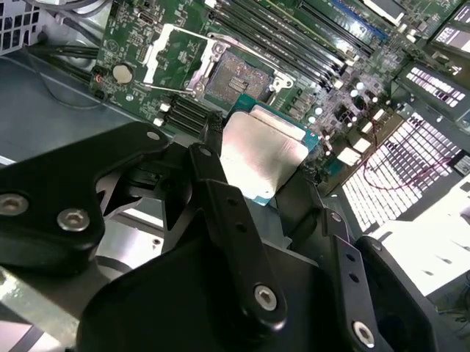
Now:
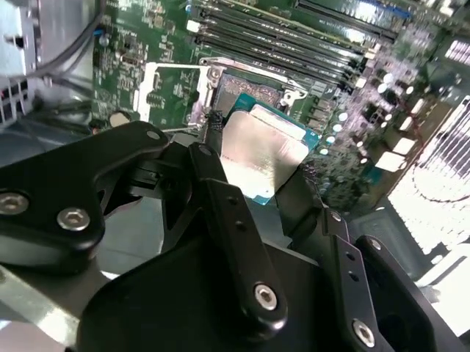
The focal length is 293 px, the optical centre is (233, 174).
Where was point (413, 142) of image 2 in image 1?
[369, 143]
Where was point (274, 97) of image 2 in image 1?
[265, 81]
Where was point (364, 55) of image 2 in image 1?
[345, 61]
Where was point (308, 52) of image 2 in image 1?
[301, 49]
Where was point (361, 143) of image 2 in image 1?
[328, 137]
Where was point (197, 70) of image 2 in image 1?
[205, 41]
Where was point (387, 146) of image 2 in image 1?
[349, 143]
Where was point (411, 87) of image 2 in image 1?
[376, 98]
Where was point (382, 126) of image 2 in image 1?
[348, 126]
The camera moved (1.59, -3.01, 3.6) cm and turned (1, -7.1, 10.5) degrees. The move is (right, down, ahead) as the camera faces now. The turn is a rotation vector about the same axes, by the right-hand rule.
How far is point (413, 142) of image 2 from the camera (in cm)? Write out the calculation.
Match in image 1: (369, 143)
Lens distortion: small
Without the rotation = (369, 143) rotated by (-1, 7.1, -10.5) degrees = (407, 117)
Disparity in y = 117 - 142 = -25 px
Pixels from centre = 117 - 174 = -57 px
Depth = (focal length * move down - pixels from centre * move ahead) / disparity = (293 * (-3.01) - (-57) * 3.6) / (-25) = (-881.93 - (-205.2)) / (-25) = -676.73 / (-25) = 27.1 cm
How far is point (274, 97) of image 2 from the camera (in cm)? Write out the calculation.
Match in image 1: (265, 81)
Lens distortion: small
Without the rotation = (265, 81) rotated by (-1, 7.1, -10.5) degrees = (285, 77)
Disparity in y = 77 - 97 = -20 px
Pixels from centre = 77 - 174 = -97 px
Depth = (focal length * move down - pixels from centre * move ahead) / disparity = (293 * (-3.01) - (-97) * 3.6) / (-20) = (-881.93 - (-349.2)) / (-20) = -532.73 / (-20) = 26.6 cm
